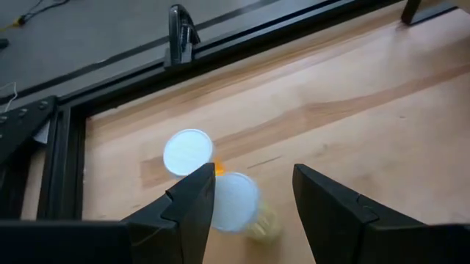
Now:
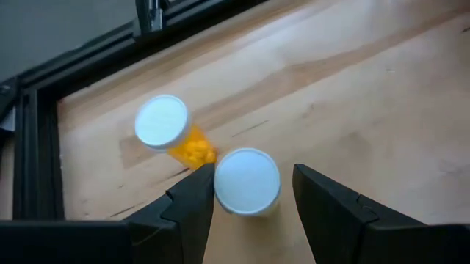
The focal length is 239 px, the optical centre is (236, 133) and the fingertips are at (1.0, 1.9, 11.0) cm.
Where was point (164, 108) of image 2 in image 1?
[191, 141]
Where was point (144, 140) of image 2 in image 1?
[170, 169]
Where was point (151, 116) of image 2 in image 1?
[178, 148]
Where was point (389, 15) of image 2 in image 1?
[403, 64]
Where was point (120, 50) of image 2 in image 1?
[151, 77]
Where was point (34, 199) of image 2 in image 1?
[57, 209]
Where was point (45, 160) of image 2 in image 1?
[70, 172]
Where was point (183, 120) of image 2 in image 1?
[208, 154]
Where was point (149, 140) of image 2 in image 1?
[175, 170]
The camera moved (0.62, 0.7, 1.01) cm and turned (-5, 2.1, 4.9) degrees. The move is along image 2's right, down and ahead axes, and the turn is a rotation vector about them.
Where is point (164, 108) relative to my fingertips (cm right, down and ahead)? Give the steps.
Same point in image 1: (191, 141)
Lens distortion: small
Without the rotation = (191, 141) rotated by (5, -2.1, -4.9) degrees = (182, 124)
Parallax in x = 182 − 164 = 18 px
Pixels from centre = 182 − 236 = -54 px
Depth = (focal length × move right − pixels from centre × move ahead) ÷ parallax = (239 × 0.62 − (-54) × 1.01) ÷ 18 = (148.18 − (-54.54)) ÷ 18 = 202.72 ÷ 18 = 11.3 cm
Right of the camera = (x − centre x) × depth ÷ focal length = (164 − 236) × 11.3 ÷ 239 = -3.4 cm
Down from the camera = (y − centre y) × depth ÷ focal length = (108 − 133) × 11.3 ÷ 239 = -1.2 cm
From the fingertips = (right, down, depth) − fingertips = (-3.4, -1.2, 11.3) − (1.0, 1.9, 11.0) = (-4.4, -3.1, 0.3) cm
Between the fingers? no
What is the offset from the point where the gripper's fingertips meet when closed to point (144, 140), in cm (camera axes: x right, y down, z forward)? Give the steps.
Same point in image 1: (170, 169)
Lens distortion: small
Without the rotation = (170, 169) rotated by (5, -2.1, -4.9) degrees = (164, 154)
Parallax in x = 164 − 144 = 20 px
Pixels from centre = 164 − 236 = -72 px
Depth = (focal length × move right − pixels from centre × move ahead) ÷ parallax = (239 × 0.62 − (-72) × 1.01) ÷ 20 = (148.18 − (-72.72)) ÷ 20 = 220.9 ÷ 20 = 11.0 cm
Right of the camera = (x − centre x) × depth ÷ focal length = (144 − 236) × 11.0 ÷ 239 = -4.2 cm
Down from the camera = (y − centre y) × depth ÷ focal length = (140 − 133) × 11.0 ÷ 239 = 0.3 cm
From the fingertips = (right, down, depth) − fingertips = (-4.2, 0.3, 11.0) − (1.0, 1.9, 11.0) = (-5.2, -1.6, 0.0) cm
Between the fingers? no
